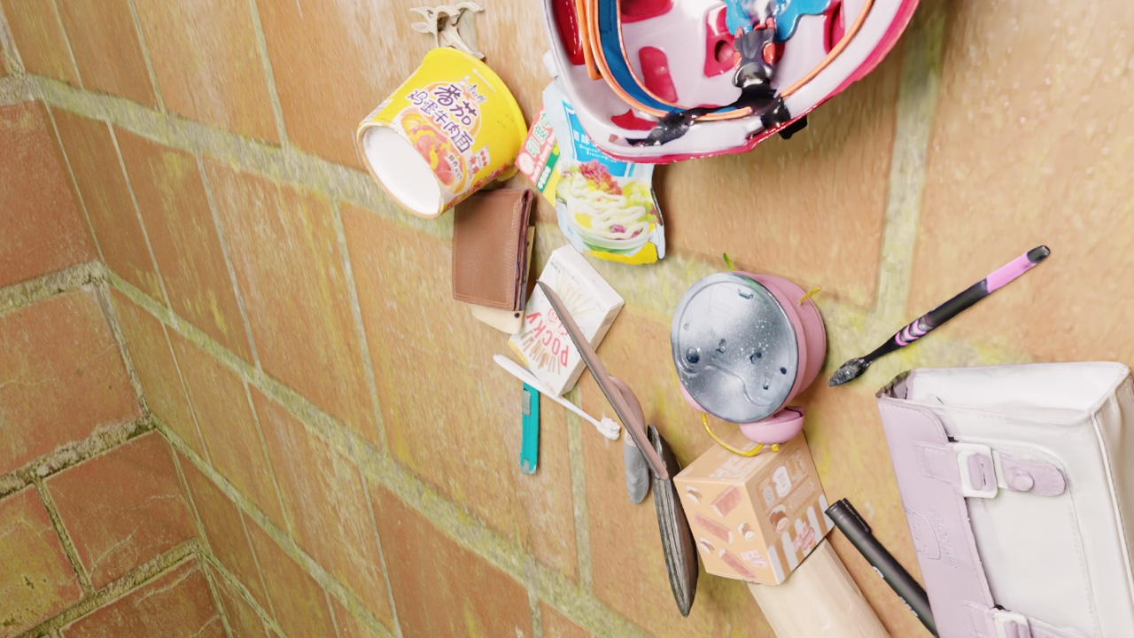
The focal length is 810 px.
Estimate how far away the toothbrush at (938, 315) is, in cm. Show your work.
Edges: (828, 385), (1048, 247)
Physical span across the line of sight ~ 17.9 cm
Apparent span = sqrt((1048 - 828)**2 + (385 - 247)**2) = 260 px
Distance from the camera = focal length * physical span / apparent span = 810 * 17.9 / 260 = 55.8 cm
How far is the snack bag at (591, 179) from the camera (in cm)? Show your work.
Edges: (549, 53), (572, 243)
Physical span across the line of sight ~ 15.8 cm
Apparent span = sqrt((572 - 549)**2 + (243 - 53)**2) = 191 px
Distance from the camera = focal length * physical span / apparent span = 810 * 15.8 / 191 = 67.0 cm
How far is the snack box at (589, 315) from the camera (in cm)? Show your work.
Edges: (593, 266), (528, 370)
Physical span across the line of sight ~ 12.6 cm
Apparent span = sqrt((593 - 528)**2 + (370 - 266)**2) = 123 px
Distance from the camera = focal length * physical span / apparent span = 810 * 12.6 / 123 = 83.0 cm
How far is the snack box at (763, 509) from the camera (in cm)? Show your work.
Edges: (719, 445), (766, 584)
Physical span across the line of sight ~ 12.5 cm
Apparent span = sqrt((766 - 719)**2 + (584 - 445)**2) = 147 px
Distance from the camera = focal length * physical span / apparent span = 810 * 12.5 / 147 = 68.9 cm
